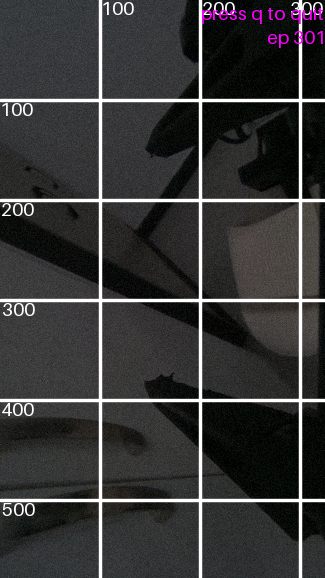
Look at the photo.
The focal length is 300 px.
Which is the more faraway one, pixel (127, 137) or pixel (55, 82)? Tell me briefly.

Of pixel (127, 137) and pixel (55, 82), the more remote from the camera is pixel (127, 137).

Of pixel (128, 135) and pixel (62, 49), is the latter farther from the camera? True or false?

False.

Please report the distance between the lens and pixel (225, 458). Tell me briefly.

Pixel (225, 458) sits 8.2 centimeters from the camera.

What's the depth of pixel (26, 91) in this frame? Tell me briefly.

The estimated depth of pixel (26, 91) from the camera is 84.4 centimeters.

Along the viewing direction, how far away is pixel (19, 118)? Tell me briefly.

Relative to the camera, pixel (19, 118) sits at a depth of 86.0 centimeters.

